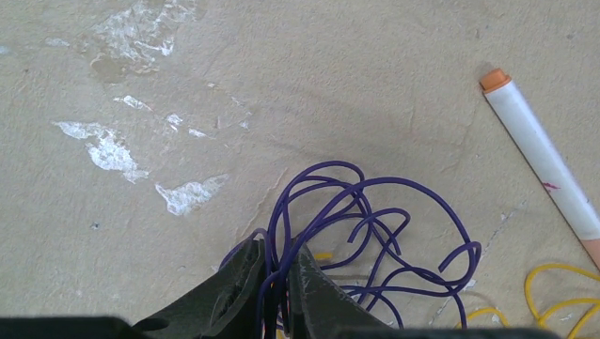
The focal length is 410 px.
Query: Checking: how far is the white pen at column 551, row 177 from my camera right now? Measure in millimeters. Number only.
Result: 184
Query: Does point column 484, row 33 fall at a range of less than 78 millimeters from the camera? Write 1 for yes and 0 for no.
Result: 0
Query: Could you estimate how far point column 352, row 113 is from the camera? Measure in millimeters. Number only.
Result: 181
Query: depth of point column 512, row 163
Measure in millimeters. Number only.
Result: 191
Query: Please report the distance between the lens and point column 115, row 1. Measure in millimeters. Number only.
Result: 169
